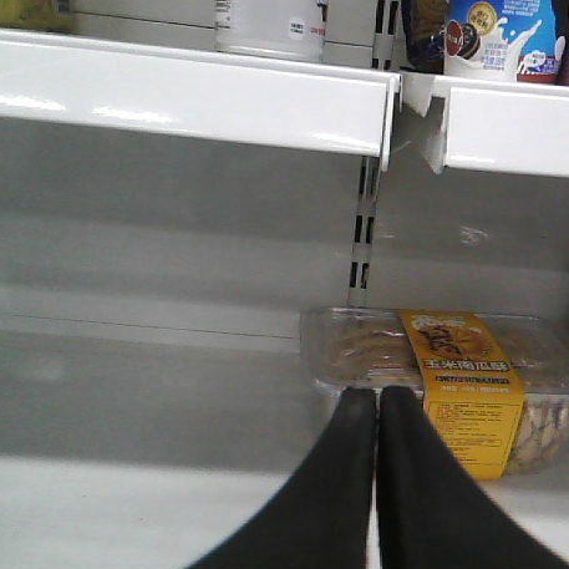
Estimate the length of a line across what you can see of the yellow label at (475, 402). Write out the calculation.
Physical span ~ 15.6 cm
Edges: (451, 312), (495, 478)
Apparent span = sqrt((495 - 451)**2 + (478 - 312)**2) = 172 px
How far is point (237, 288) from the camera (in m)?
0.646
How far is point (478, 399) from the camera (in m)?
0.456
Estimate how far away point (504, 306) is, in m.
0.661
